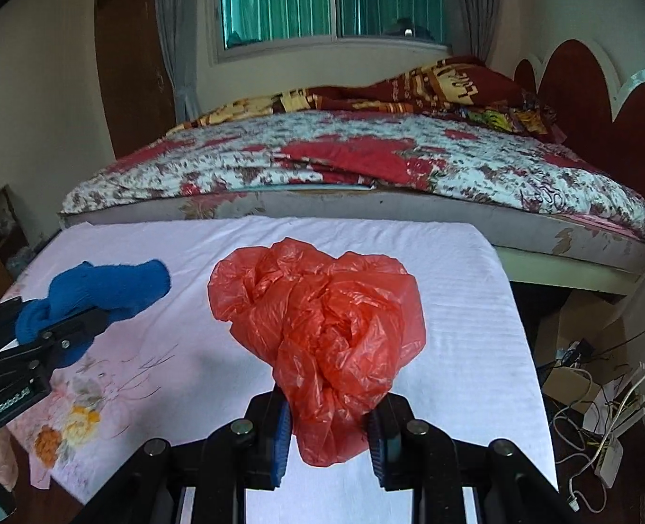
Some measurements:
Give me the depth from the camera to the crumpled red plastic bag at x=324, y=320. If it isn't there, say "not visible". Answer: 9.1 cm
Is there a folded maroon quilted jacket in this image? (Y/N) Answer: N
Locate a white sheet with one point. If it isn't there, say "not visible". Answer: x=466, y=301
